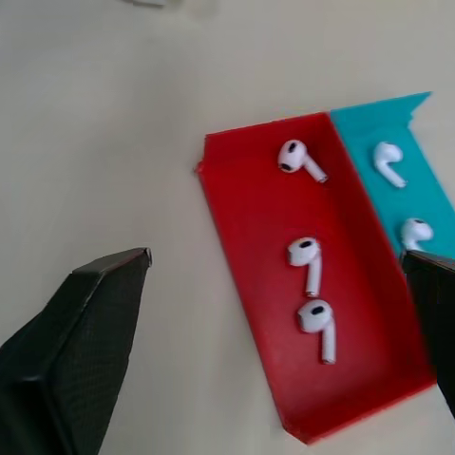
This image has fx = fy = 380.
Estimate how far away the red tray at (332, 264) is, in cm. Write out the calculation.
Actual span: about 8.9 cm
Opposite edges: (239, 296), (389, 245)
Apparent span = sqrt((389 - 239)^2 + (296 - 245)^2) = 158 px
Depth = focal length * actual span / apparent span = 380 * 8.9 / 158 = 21.4 cm
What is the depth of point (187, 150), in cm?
23.0
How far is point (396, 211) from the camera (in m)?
0.245
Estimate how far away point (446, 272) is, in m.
0.079
